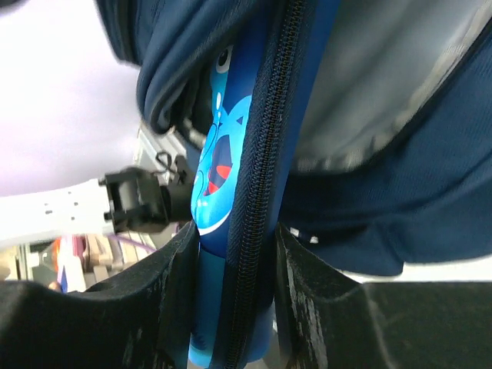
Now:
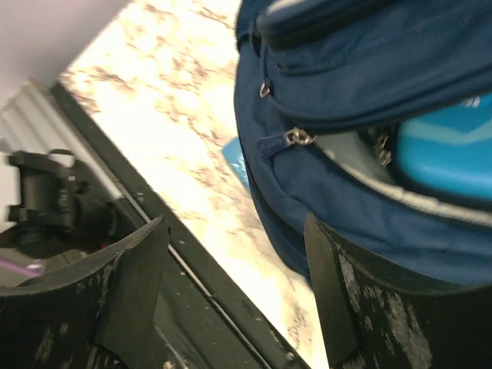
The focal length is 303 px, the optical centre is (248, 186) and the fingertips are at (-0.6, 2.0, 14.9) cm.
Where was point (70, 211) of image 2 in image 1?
[154, 201]
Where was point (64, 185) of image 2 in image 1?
[138, 186]
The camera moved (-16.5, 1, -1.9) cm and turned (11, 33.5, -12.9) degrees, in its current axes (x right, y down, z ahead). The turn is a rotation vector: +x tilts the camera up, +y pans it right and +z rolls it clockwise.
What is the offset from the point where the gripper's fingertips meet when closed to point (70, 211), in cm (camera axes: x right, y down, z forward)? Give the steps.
Same point in image 1: (154, 201)
Lens distortion: small
Corrected for the turn = (154, 201) rotated by (-11, -33.5, 12.9) degrees = (-140, 224)
Shift in x = -140 - 70 = -210 px
Pixels from centre = -140 - 248 = -388 px
Depth = (focal length * move right - pixels from centre * move ahead) / shift = (303 * (-16.5) - (-388) * (-1.9)) / (-210) = (-4999.5 - 737.2) / (-210) = -5736.7 / (-210) = 27.3 cm
Right of the camera ~ -16.2 cm
Down from the camera ~ 2.3 cm
From the fingertips = (right, down, depth) - fingertips = (-16.2, 2.3, 27.3) - (-0.6, 2.0, 14.9) = (-15.6, 0.3, 12.4) cm
If I closed now, would that point be between the fingertips? no
